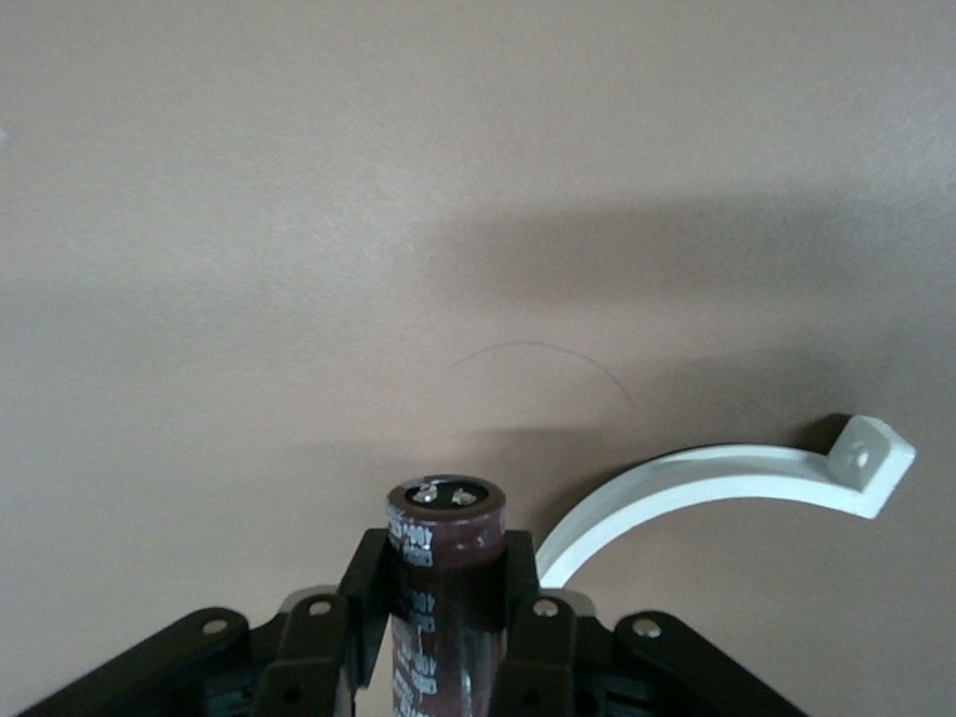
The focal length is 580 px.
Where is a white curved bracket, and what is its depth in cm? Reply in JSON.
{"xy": [716, 477], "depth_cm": 18.0}
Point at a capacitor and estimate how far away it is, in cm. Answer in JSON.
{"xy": [444, 523], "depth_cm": 13.1}
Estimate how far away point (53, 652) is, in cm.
24.3
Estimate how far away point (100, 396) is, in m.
0.217
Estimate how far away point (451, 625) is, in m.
0.134
